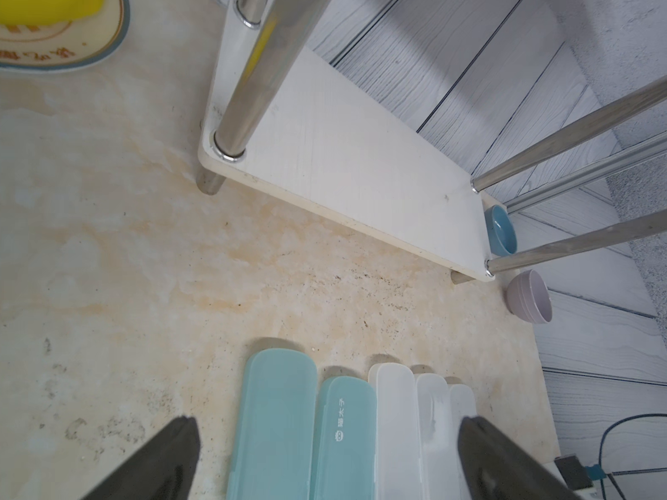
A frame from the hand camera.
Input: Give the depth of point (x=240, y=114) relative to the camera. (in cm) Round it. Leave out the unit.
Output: 21
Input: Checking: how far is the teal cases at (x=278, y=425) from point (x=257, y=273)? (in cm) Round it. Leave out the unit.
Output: 14
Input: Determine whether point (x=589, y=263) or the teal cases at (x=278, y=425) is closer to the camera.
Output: teal cases at (x=278, y=425)
